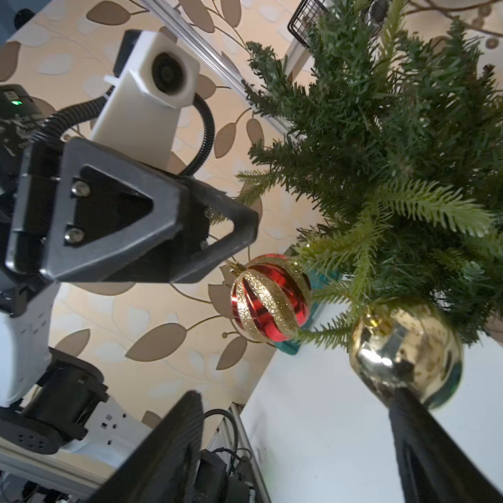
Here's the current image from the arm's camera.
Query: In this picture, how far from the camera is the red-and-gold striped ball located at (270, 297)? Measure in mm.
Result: Close to 230 mm.
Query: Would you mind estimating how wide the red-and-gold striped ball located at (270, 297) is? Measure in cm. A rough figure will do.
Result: Best guess: 7 cm.
